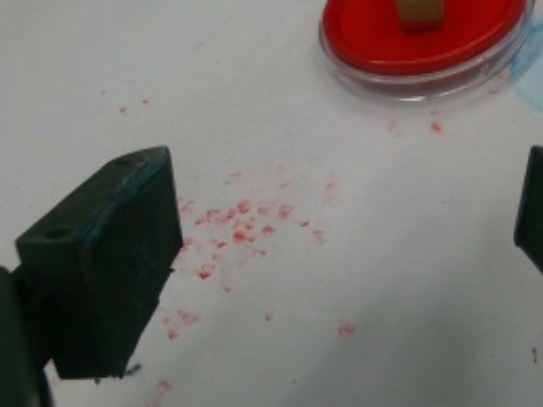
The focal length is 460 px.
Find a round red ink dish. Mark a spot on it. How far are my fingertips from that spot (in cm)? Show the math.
Where the fingertips would meet: pixel (345, 184), depth: about 10.8 cm
Round red ink dish: pixel (397, 61), depth: about 15.6 cm
Forward = object depth - fingertip depth = 15.6 - 10.8 = 4.8 cm
Right of the fingertips: about 2.0 cm
Down from the fingertips: about -4.4 cm
Total distance = sqrt(forward^2 + right^2 + down^2) = sqrt(4.8^2 + 2.0^2 + (-4.4)^2) = 6.8 cm
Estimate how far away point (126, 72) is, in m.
0.230
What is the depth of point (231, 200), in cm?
16.4
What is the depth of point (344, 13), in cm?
18.1
